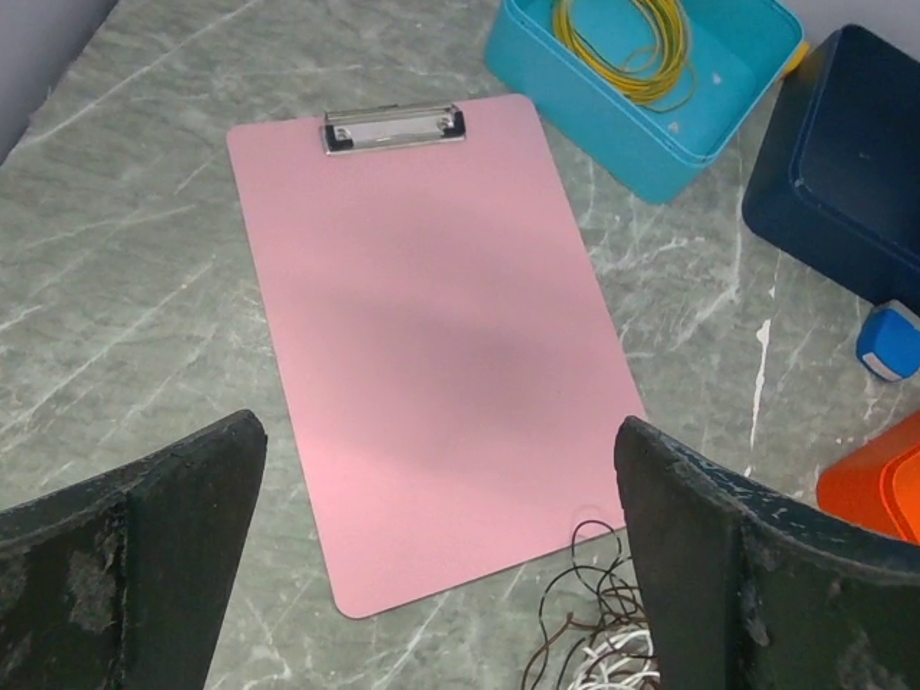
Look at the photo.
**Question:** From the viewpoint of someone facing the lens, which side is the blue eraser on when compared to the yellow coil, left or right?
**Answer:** Left.

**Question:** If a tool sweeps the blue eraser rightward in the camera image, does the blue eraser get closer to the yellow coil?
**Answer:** No.

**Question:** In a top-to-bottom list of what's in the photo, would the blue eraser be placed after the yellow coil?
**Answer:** Yes.

